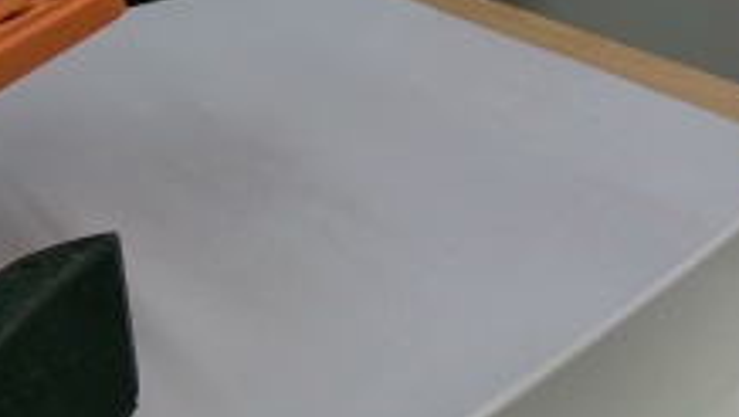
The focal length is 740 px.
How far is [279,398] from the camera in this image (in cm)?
27.8

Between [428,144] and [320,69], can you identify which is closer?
[428,144]

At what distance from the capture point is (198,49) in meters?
0.575

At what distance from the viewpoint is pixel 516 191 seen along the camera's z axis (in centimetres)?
38.6

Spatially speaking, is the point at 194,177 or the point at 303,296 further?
the point at 194,177

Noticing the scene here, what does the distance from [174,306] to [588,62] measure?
381mm

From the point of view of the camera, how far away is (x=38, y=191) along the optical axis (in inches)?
16.15

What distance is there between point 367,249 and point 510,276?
0.226 feet

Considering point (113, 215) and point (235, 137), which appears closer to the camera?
point (113, 215)

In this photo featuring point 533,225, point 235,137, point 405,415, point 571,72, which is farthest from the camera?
point 571,72

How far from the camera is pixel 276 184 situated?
405 mm

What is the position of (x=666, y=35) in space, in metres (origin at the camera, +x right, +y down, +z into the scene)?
(0.660, -0.385, 1.591)

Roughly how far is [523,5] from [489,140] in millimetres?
1546

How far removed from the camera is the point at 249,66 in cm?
54.2

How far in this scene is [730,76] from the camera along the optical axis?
151.5cm

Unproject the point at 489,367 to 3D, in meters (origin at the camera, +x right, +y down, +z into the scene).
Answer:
(0.047, 0.062, 0.284)

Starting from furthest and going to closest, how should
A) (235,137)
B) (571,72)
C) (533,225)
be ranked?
(571,72) → (235,137) → (533,225)

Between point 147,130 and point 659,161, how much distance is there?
30.6 cm

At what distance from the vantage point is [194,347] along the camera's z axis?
0.304 meters

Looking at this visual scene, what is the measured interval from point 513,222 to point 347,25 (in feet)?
0.990

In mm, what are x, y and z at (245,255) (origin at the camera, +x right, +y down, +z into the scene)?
(-58, 22, 353)

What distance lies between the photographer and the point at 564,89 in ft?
1.597

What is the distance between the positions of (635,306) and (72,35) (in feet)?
0.670
